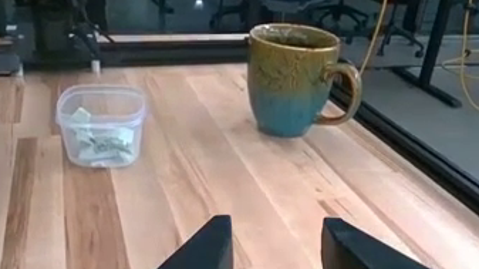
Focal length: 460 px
<question>For the mug at (296, 67), what's the left/right correction for the gripper?</question>
<answer>Right 49 mm.</answer>
<question>The mug at (296, 67): still ahead of the fingertips after they advance 750 mm in the direction they face? Reply YES or NO.</question>
<answer>NO.</answer>
